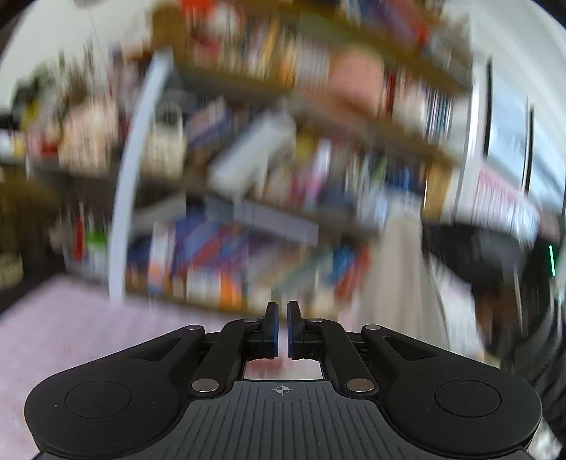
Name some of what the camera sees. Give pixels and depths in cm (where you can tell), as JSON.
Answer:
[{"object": "pink checked tablecloth", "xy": [70, 326], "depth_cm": 37.0}, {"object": "white side post", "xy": [124, 212], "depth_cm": 52.0}, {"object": "cream garment", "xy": [399, 279]}]

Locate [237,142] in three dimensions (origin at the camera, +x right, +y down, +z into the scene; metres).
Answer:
(-0.110, -0.242, 0.600)

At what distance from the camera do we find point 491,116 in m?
0.89

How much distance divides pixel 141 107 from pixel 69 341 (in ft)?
1.68

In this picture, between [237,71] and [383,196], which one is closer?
[237,71]

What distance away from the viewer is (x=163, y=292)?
59.3 centimetres

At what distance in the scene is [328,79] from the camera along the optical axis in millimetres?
579

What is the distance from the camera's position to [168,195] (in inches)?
24.40

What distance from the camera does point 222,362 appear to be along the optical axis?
6.9 centimetres

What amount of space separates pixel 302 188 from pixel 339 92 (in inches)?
10.48

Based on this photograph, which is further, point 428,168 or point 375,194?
point 428,168

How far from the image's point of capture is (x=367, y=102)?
56.4cm

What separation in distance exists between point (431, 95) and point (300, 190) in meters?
0.59

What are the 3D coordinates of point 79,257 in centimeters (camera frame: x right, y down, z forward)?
(-53.0, 3.6, 53.9)

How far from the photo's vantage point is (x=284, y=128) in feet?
1.93

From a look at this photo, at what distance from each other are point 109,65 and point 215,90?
411 mm

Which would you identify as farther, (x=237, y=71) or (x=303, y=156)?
(x=303, y=156)

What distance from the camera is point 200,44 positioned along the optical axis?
1.642 feet
